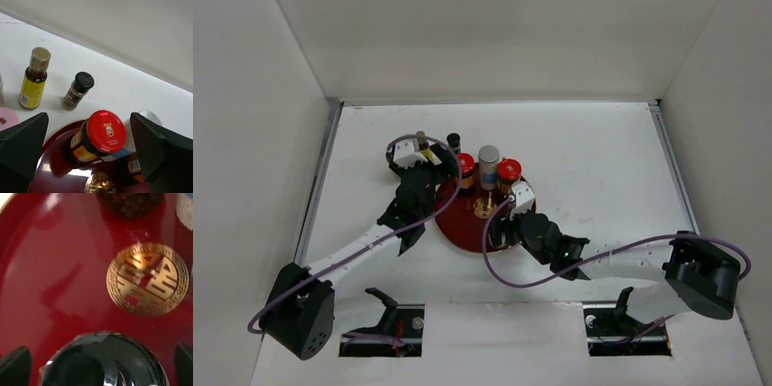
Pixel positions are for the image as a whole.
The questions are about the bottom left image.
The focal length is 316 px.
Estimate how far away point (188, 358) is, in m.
0.124
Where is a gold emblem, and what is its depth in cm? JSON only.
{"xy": [147, 279], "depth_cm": 27.1}
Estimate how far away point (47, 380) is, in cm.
10.9
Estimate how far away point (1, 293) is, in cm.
28.6
